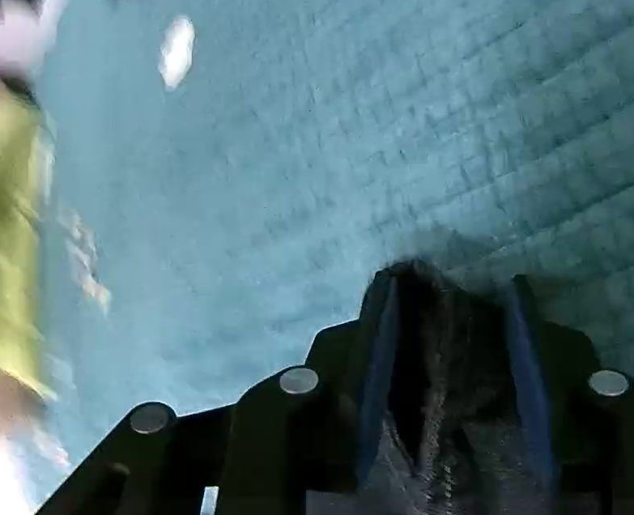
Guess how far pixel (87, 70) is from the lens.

46.9 centimetres

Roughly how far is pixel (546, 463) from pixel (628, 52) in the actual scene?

10.9 centimetres

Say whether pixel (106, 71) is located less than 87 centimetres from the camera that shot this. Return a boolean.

true

